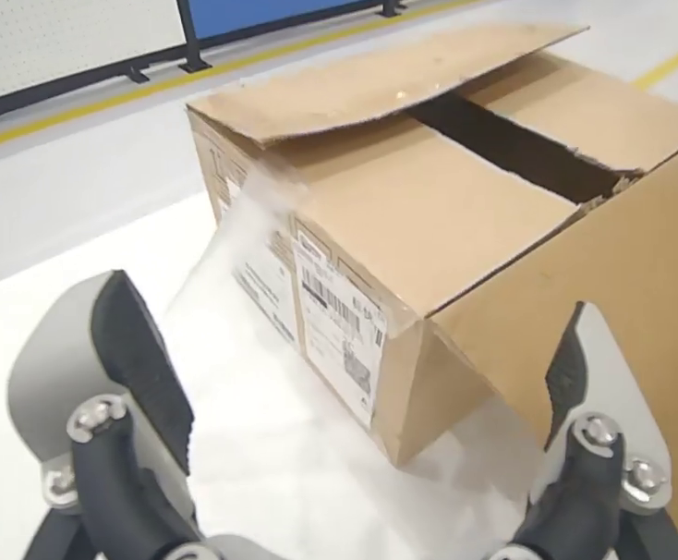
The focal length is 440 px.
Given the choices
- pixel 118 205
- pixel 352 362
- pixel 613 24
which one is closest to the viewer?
pixel 352 362

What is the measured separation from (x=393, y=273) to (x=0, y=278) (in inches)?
61.52

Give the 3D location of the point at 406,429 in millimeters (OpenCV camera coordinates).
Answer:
(40, 87, 255)

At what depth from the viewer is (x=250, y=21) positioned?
8.350 ft

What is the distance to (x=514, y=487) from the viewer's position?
28.4cm

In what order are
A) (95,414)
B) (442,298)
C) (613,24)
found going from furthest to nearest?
(613,24)
(442,298)
(95,414)

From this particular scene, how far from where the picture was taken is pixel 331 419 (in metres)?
0.32

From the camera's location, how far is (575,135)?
287mm

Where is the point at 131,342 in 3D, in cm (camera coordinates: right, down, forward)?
(-4.7, 1.4, 10.0)

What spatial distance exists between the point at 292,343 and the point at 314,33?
2976mm

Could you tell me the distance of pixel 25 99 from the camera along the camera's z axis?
2021 millimetres

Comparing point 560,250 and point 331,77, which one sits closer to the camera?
point 560,250

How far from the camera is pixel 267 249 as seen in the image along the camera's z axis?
0.30 m

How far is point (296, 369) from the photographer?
0.35 meters

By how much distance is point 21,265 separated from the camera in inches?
54.54

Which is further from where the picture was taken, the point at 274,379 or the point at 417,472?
the point at 274,379

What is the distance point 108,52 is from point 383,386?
2510mm

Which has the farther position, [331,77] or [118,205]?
[118,205]

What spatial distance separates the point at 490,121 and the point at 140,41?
2.44 metres

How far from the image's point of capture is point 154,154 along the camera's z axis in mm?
1835

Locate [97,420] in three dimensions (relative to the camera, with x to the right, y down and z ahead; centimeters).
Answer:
(-4.3, 2.5, 7.9)

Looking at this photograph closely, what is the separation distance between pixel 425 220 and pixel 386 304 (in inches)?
2.03

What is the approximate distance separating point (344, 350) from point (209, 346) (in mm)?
151
